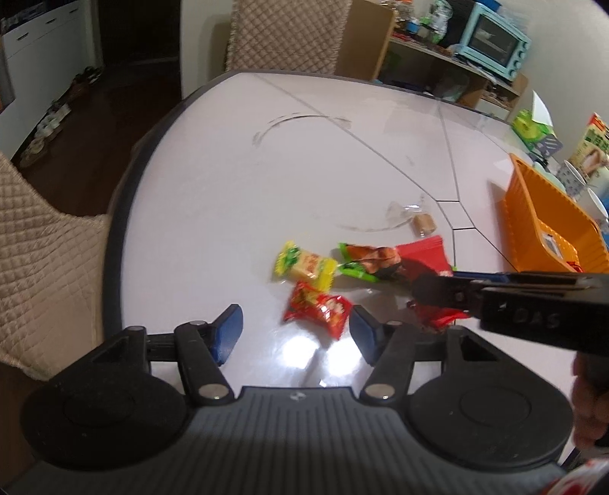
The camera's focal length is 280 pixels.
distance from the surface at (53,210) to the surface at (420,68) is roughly 171cm
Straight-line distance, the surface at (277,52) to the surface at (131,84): 165cm.
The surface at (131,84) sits 177cm from the camera.
